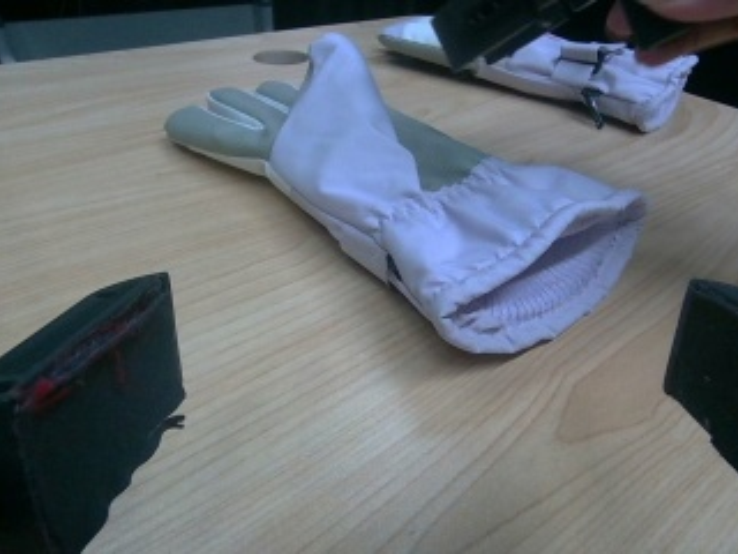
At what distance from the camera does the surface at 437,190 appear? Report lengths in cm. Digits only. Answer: 19.7
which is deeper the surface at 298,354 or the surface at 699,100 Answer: surface at 699,100
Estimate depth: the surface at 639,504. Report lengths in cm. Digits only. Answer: 13.3
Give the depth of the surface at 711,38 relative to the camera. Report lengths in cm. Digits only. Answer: 18.2
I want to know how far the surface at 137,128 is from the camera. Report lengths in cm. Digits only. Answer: 31.3
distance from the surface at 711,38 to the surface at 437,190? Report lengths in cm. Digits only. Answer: 11.4
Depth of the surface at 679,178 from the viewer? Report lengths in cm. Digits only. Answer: 29.0
